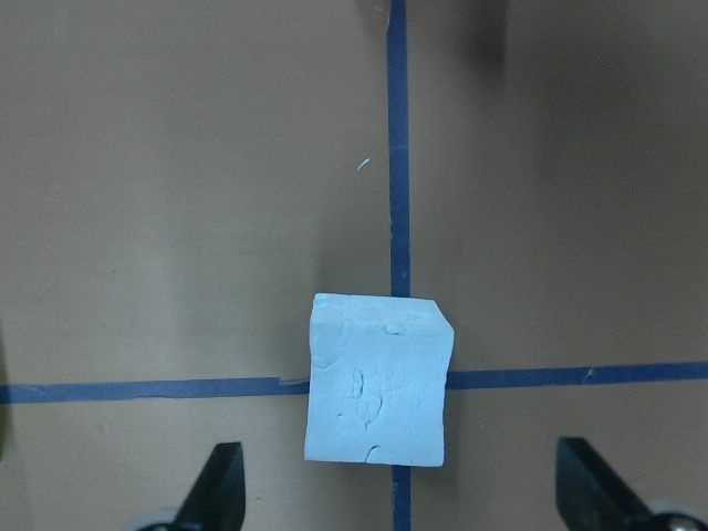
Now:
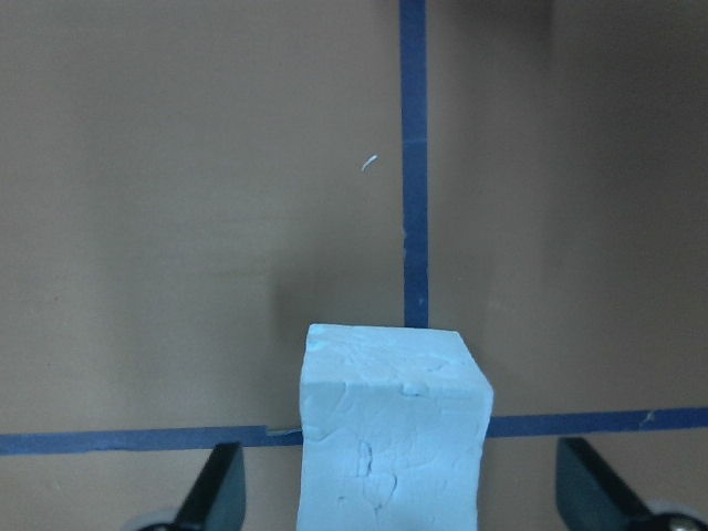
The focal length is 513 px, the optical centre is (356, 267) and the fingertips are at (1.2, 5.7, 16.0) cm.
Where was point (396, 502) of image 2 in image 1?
[381, 419]
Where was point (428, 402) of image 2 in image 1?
[405, 339]
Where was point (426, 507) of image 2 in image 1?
[404, 422]
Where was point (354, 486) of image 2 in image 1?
[349, 405]
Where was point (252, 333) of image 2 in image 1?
[270, 301]
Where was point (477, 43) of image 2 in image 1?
[446, 73]
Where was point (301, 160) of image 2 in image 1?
[310, 162]
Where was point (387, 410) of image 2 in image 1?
[375, 345]
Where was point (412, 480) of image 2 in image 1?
[393, 401]
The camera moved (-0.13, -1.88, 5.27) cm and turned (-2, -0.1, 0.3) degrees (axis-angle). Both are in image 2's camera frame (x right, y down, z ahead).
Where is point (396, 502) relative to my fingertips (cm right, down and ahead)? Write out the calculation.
In image 1: (381, 419)
Lens distortion: small
With the camera's turn undone = (381, 419) rotated by (2, 0.1, -0.3) degrees = (382, 400)
Parallax in y = 400 - 502 = -102 px
Pixels from centre = 400 - 267 = 133 px
Depth = (focal length × move down - pixels from centre × move ahead) / parallax = (513 × (-1.88) - 133 × 5.27) / (-102) = (-964.44 - 700.91) / (-102) = -1665.35 / (-102) = 16.3 cm
Right of the camera = (x - centre x) × depth / focal length = (396 - 356) × 16.3 / 513 = 1.3 cm
Down from the camera = (y - centre y) × depth / focal length = (502 - 267) × 16.3 / 513 = 7.5 cm
Offset = (right, down, depth) - fingertips = (1.3, 7.5, 16.3) - (1.2, 5.7, 16.0) = (0.1, 1.8, 0.3) cm
Between the fingers? maybe
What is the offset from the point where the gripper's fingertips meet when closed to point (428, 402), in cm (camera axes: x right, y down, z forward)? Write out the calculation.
In image 1: (405, 339)
Lens distortion: small
With the camera's turn undone = (405, 339) rotated by (2, 0.1, -0.3) degrees = (406, 321)
Parallax in y = 321 - 402 = -81 px
Pixels from centre = 321 - 267 = 54 px
Depth = (focal length × move down - pixels from centre × move ahead) / parallax = (513 × (-1.88) - 54 × 5.27) / (-81) = (-964.44 - 284.58) / (-81) = -1249.02 / (-81) = 15.4 cm
Right of the camera = (x - centre x) × depth / focal length = (428 - 356) × 15.4 / 513 = 2.2 cm
Down from the camera = (y - centre y) × depth / focal length = (402 - 267) × 15.4 / 513 = 4.1 cm
Offset = (right, down, depth) - fingertips = (2.2, 4.1, 15.4) - (1.2, 5.7, 16.0) = (1.0, -1.6, -0.6) cm
Between the fingers? maybe
